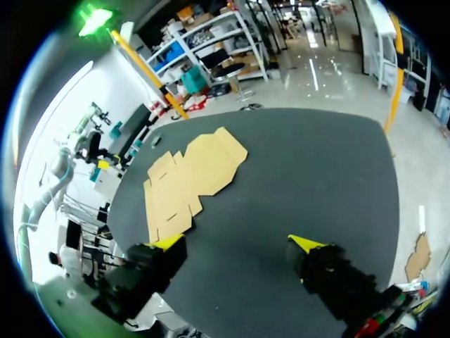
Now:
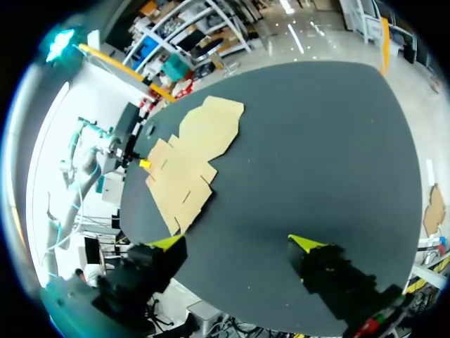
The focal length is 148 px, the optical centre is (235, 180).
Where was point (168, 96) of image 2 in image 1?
[179, 108]
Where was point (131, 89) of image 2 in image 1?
[148, 90]
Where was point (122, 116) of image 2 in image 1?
[133, 115]
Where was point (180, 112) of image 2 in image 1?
[190, 132]
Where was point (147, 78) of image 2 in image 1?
[164, 87]
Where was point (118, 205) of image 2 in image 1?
[109, 200]
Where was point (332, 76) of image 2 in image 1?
[334, 129]
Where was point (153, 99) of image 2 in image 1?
[165, 105]
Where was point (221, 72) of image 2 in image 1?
[235, 96]
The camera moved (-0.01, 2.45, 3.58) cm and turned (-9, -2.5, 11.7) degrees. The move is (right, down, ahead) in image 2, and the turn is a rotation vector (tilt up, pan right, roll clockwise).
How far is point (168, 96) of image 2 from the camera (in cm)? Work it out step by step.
Same point in image 1: (179, 108)
Lens distortion: too large to triangulate
Estimated depth ~ 89.3 cm
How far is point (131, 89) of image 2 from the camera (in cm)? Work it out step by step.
Same point in image 1: (148, 90)
Lens distortion: too large to triangulate
Estimated depth ~ 222.5 cm
